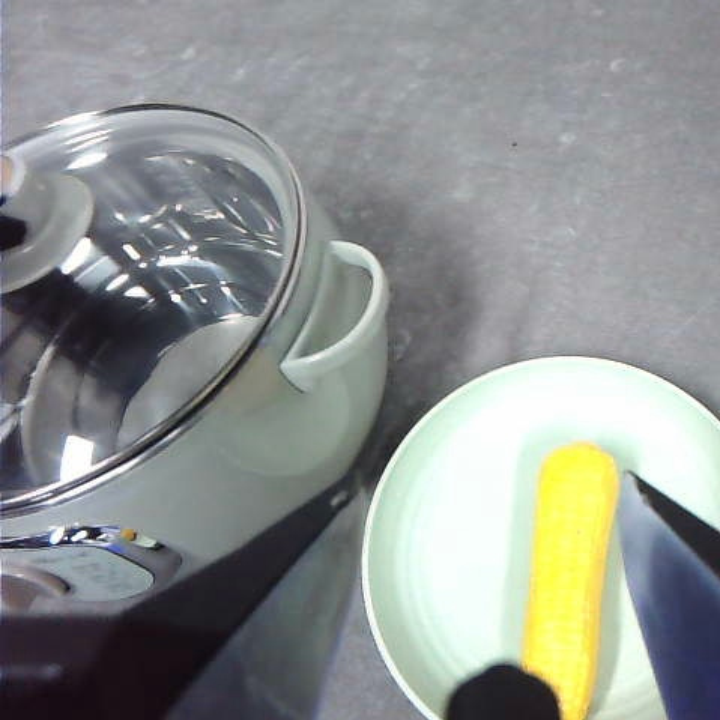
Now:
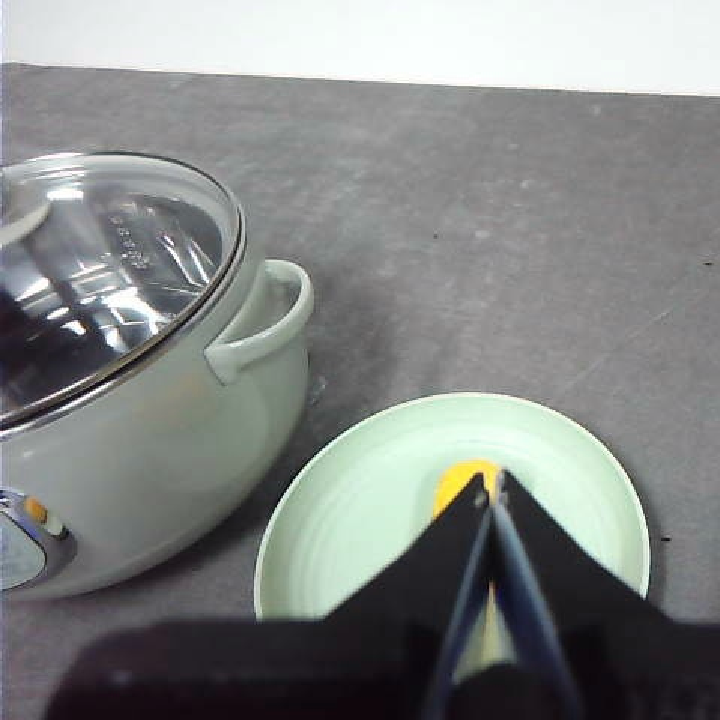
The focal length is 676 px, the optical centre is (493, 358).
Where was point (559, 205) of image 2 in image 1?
[657, 92]
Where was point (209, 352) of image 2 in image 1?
[285, 368]
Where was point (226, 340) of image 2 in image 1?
[300, 352]
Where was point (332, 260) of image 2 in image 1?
[403, 182]
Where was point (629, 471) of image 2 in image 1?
out of view
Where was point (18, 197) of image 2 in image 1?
[60, 195]
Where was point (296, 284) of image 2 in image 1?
[370, 269]
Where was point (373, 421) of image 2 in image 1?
[464, 393]
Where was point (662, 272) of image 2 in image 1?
out of view
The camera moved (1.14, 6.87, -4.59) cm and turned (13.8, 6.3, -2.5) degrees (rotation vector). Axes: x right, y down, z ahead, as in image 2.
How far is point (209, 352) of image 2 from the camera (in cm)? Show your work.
In image 1: (285, 368)
Lens distortion: small
With the camera's turn undone = (285, 368) rotated by (-13.8, -6.3, 2.5) degrees = (188, 527)
Parallax in y = 527 - 352 = 175 px
Pixels from centre = 527 - 358 = 169 px
Depth = (focal length × move down - pixels from centre × move ahead) / parallax = (676 × 6.87 - 169 × (-4.59)) / 175 = (4644.12 - (-775.71)) / 175 = 5419.83 / 175 = 31.0 cm
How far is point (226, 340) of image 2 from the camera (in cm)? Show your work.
In image 1: (300, 352)
Lens distortion: small
With the camera's turn undone = (300, 352) rotated by (-13.8, -6.3, 2.5) degrees = (207, 510)
Parallax in y = 510 - 340 = 170 px
Pixels from centre = 510 - 358 = 152 px
Depth = (focal length × move down - pixels from centre × move ahead) / parallax = (676 × 6.87 - 152 × (-4.59)) / 170 = (4644.12 - (-697.68)) / 170 = 5341.8 / 170 = 31.4 cm
